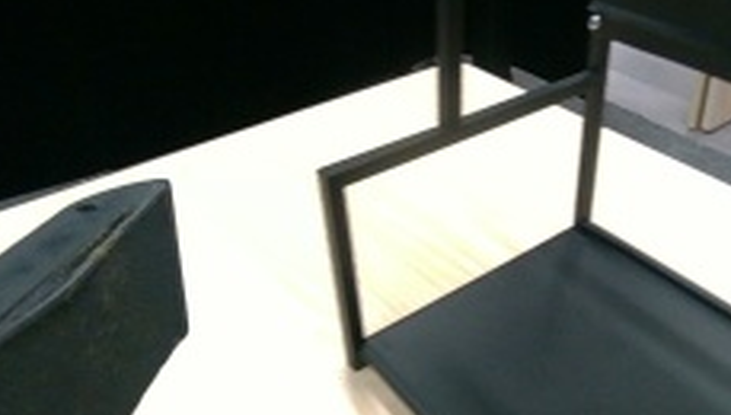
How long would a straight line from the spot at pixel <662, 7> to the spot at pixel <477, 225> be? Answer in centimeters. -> Around 21.2 cm, point to point.
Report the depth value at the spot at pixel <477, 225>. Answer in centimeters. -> Roughly 49.4 cm.
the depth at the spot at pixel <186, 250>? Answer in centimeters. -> It's roughly 48.5 cm from the lens.
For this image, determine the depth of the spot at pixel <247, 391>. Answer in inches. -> About 15.2 in.
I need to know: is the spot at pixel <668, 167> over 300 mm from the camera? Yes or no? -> Yes.
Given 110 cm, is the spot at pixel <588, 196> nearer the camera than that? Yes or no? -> Yes.
